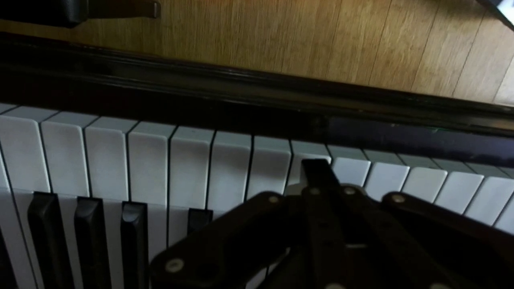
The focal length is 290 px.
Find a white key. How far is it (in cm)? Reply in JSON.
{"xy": [390, 169], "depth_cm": 17.5}
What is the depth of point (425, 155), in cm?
19.2
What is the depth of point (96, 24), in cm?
82.2
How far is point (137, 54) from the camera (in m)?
0.214
